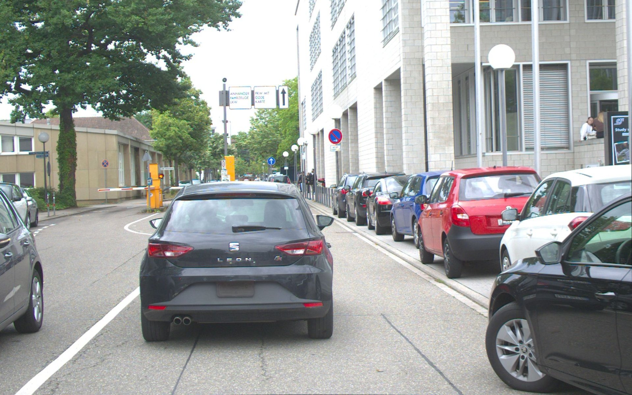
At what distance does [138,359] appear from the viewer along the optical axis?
912 cm

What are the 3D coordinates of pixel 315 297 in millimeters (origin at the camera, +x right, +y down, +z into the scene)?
(15, 852, 9307)

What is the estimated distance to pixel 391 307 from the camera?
12527 millimetres

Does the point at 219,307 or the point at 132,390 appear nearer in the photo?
the point at 132,390

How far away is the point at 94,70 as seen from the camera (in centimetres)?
5671

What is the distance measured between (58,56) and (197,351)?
59.6 meters

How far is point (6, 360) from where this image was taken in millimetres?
9039

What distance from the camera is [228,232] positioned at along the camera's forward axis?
9.24 metres

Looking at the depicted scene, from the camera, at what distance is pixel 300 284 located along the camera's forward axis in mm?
9289

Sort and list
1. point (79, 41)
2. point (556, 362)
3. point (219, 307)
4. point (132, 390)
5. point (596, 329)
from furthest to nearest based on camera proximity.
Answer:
1. point (79, 41)
2. point (219, 307)
3. point (132, 390)
4. point (556, 362)
5. point (596, 329)

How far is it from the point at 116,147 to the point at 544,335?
72980mm

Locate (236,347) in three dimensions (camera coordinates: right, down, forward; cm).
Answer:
(-67, 131, 972)

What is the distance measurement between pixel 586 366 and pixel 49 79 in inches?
2003

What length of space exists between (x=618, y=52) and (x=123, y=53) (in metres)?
35.9

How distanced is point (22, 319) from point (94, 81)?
153 feet

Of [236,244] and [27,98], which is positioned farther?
[27,98]

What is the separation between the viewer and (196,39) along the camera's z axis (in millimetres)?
55992

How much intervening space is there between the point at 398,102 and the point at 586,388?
35652 mm

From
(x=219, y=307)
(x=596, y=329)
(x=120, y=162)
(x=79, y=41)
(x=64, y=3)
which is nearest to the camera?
(x=596, y=329)

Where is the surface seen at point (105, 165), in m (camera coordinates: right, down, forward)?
(-14.59, -1.93, 78.77)

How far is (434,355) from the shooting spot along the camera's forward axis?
9.25 meters

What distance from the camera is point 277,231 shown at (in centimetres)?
934
